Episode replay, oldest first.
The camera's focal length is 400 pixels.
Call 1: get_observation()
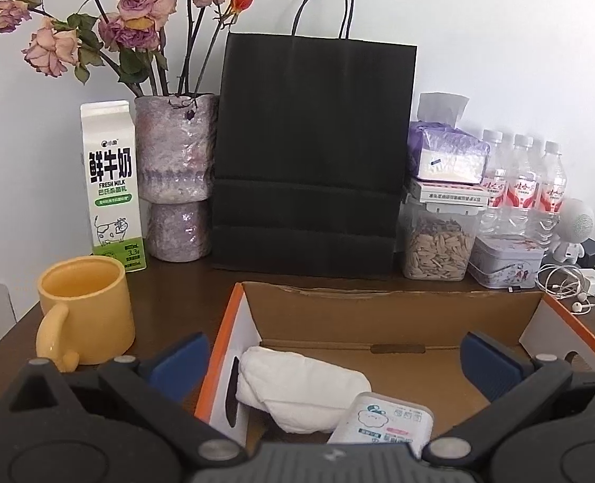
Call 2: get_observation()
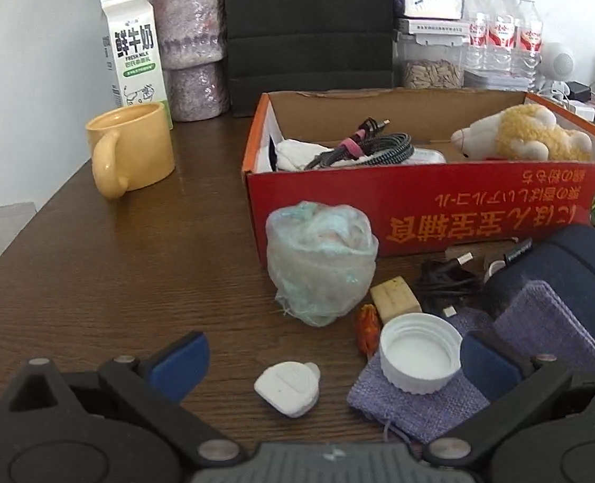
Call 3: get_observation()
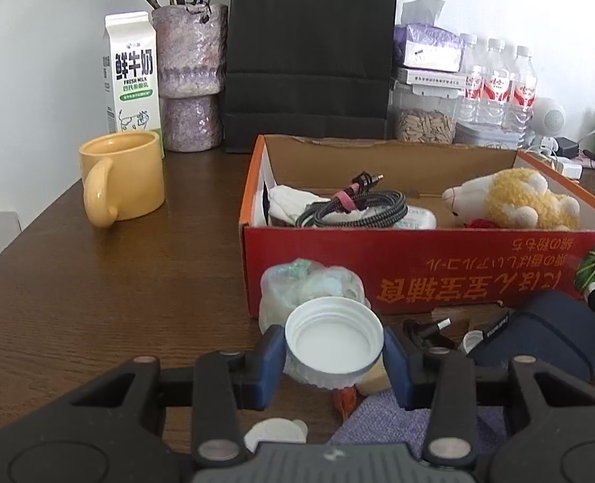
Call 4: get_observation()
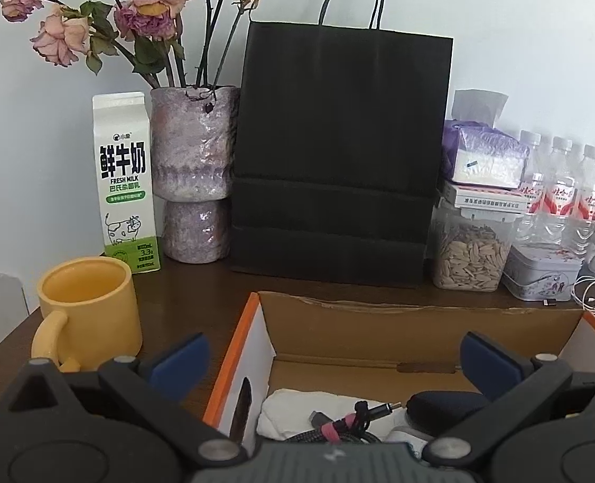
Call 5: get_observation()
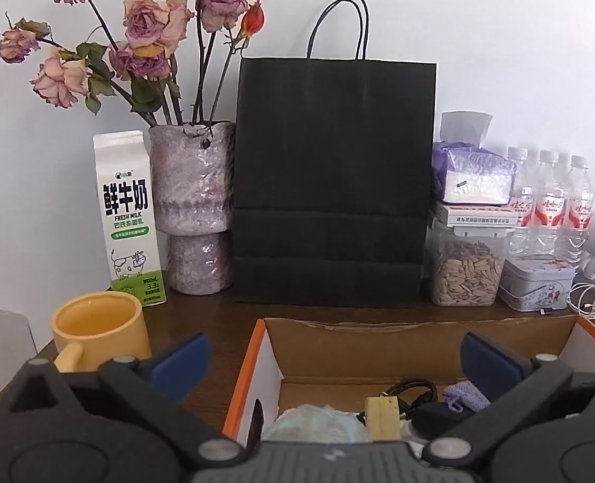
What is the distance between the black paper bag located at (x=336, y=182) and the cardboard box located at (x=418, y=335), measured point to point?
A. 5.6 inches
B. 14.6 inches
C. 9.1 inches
C
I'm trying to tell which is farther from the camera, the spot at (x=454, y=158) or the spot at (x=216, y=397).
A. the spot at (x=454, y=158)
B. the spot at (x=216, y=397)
A
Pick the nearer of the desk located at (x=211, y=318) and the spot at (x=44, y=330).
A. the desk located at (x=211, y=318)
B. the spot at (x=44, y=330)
A
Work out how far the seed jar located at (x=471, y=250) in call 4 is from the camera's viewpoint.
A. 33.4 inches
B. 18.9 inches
B
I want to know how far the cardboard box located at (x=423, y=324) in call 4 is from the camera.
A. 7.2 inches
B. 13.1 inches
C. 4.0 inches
B
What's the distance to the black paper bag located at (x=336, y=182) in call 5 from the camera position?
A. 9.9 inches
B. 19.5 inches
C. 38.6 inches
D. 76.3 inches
B
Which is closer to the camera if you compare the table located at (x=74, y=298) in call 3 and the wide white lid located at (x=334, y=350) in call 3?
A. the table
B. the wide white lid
B
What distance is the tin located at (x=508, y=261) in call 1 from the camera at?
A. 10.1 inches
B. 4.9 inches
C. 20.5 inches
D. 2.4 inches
C
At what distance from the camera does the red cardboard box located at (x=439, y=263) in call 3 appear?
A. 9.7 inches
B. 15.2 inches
A
